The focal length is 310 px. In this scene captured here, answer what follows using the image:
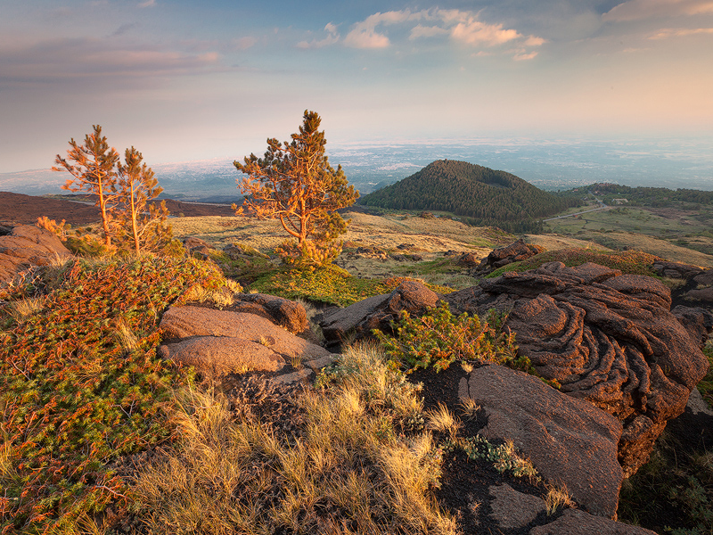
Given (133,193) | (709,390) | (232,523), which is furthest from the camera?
(133,193)

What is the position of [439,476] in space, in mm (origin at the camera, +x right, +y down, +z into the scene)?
(981, 2423, 3531)

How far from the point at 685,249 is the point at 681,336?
6187cm

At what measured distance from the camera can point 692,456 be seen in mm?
4728

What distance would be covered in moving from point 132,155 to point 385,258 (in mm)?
26346

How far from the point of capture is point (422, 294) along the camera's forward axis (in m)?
8.00

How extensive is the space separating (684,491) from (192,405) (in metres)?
7.25

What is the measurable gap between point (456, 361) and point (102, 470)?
5.13m

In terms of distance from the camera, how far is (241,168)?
1970 cm

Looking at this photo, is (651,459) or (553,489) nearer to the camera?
(553,489)

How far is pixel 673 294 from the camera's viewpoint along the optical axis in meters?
14.9

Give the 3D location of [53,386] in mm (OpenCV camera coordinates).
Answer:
(-4250, 1678, 4619)

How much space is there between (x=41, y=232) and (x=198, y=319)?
19.8 meters

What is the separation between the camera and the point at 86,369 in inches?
191

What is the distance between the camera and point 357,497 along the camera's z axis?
3.23 meters

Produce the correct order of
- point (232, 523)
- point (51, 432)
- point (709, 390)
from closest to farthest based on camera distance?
point (232, 523)
point (51, 432)
point (709, 390)

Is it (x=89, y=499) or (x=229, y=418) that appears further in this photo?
(x=229, y=418)

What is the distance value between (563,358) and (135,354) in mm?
7237

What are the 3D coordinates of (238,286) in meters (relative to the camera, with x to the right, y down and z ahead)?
(-3.42, 0.56, 9.30)

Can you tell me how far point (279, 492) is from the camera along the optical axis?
3.46 metres

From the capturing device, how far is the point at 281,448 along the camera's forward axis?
3910mm

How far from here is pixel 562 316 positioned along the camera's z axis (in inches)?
243

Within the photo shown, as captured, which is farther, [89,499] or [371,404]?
[371,404]
